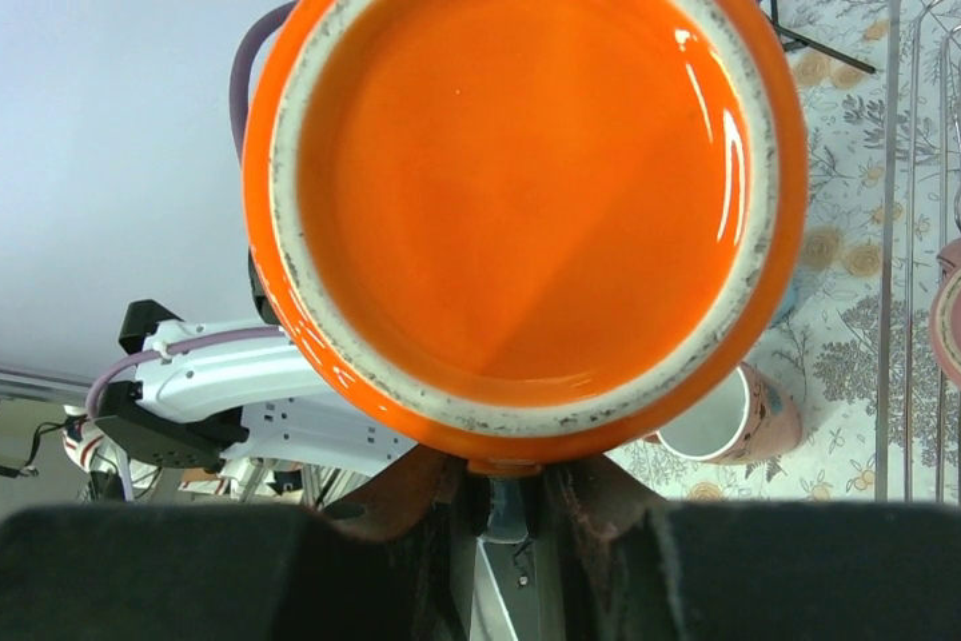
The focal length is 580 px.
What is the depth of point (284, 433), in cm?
48.8
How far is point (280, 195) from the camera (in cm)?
8.2
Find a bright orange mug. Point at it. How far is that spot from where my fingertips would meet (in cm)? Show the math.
Where the fingertips would meet: at (506, 398), depth ≈ 14.9 cm
Bright orange mug: at (526, 163), depth ≈ 8.8 cm
Forward = object depth - fingertip depth = 8.8 - 14.9 = -6.1 cm
Right of the fingertips ≈ 0.3 cm
Down from the fingertips ≈ -4.3 cm
Straight-line distance = √(forward² + right² + down²) = √((-6.1)² + 0.3² + (-4.3)²) = 7.5 cm
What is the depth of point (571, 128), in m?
0.087
